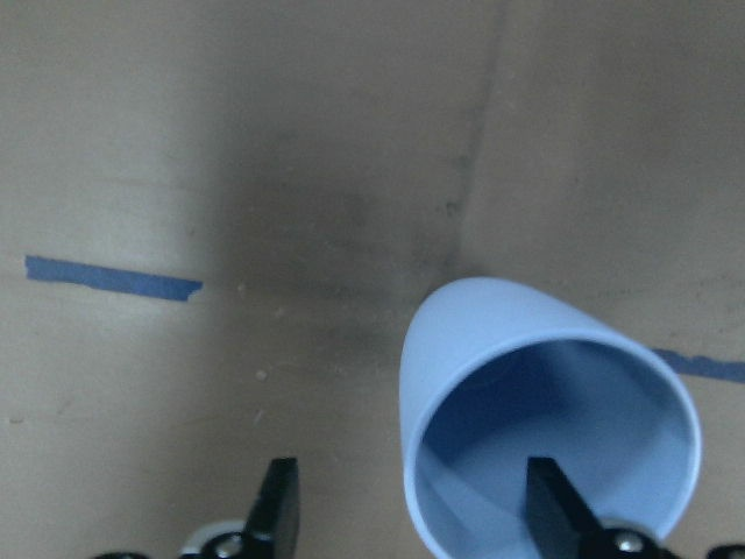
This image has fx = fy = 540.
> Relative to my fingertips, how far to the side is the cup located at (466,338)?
right 1.3 centimeters
